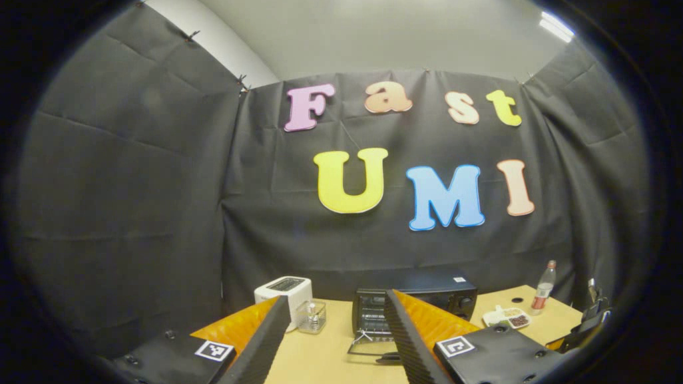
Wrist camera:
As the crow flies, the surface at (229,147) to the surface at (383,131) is 34.8 inches.
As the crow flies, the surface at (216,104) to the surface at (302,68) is 84.0 inches.
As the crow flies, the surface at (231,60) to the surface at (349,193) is 93.9 inches.
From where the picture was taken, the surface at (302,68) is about 103.3 inches away.
